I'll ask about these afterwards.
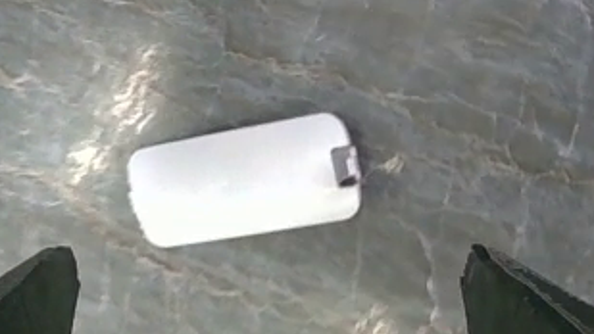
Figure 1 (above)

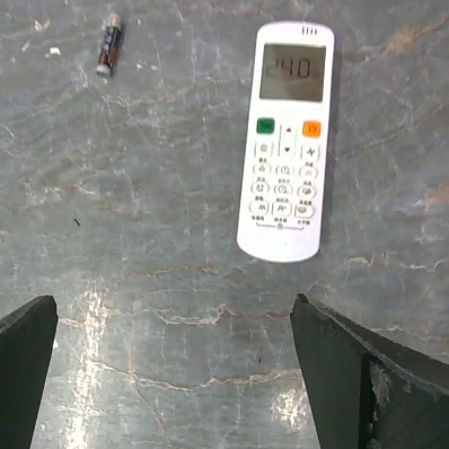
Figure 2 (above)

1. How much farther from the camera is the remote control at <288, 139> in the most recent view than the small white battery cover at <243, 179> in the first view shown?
64 millimetres
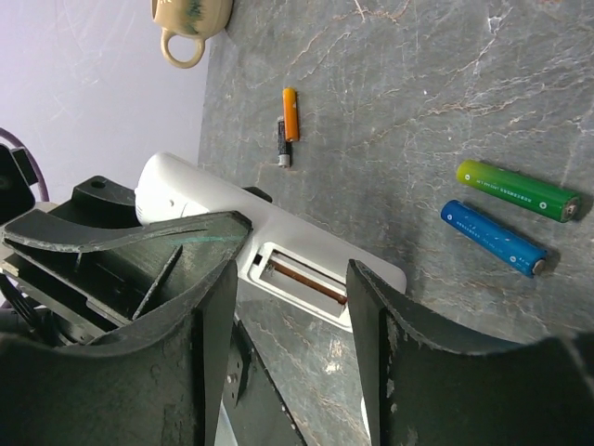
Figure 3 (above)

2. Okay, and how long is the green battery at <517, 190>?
43 millimetres
